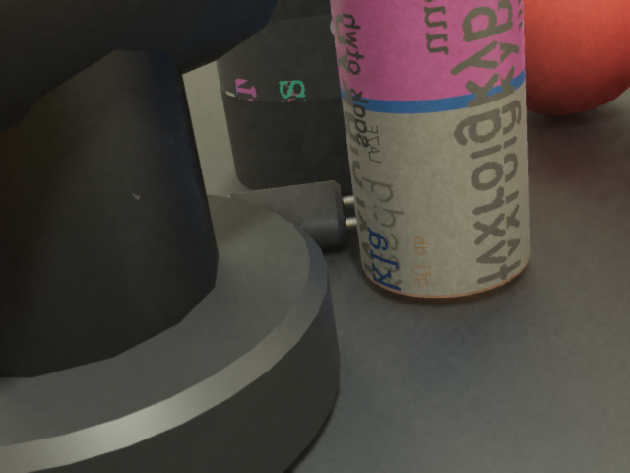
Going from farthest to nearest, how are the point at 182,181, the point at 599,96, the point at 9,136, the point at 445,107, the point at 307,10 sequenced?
the point at 599,96 → the point at 307,10 → the point at 445,107 → the point at 182,181 → the point at 9,136

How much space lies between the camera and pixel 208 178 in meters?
0.38

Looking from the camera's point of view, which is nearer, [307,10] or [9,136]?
[9,136]

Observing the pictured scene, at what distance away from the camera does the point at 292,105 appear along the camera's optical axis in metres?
0.33

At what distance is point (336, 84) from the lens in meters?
0.33

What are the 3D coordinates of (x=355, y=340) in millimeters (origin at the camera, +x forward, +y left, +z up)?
(249, -12, -30)

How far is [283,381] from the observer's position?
0.628ft

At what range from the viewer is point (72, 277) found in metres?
0.18

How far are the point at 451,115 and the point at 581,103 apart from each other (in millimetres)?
161

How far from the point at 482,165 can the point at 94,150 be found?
11.1cm

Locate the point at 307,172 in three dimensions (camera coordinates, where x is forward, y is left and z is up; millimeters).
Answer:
(341, 3, 25)

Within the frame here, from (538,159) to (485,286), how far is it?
114 millimetres

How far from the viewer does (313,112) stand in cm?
33.0

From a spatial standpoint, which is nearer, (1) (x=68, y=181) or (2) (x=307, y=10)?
(1) (x=68, y=181)

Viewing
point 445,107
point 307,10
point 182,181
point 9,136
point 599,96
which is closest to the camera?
point 9,136

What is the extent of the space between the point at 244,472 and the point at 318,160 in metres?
0.17

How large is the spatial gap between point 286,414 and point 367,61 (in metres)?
0.10

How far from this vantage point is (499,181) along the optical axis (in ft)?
0.80

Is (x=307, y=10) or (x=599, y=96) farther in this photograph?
(x=599, y=96)

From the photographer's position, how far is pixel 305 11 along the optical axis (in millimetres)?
313

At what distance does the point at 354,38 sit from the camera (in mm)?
233

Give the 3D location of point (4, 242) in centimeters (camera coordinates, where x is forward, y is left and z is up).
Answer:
(17.5, 6.2, -0.1)
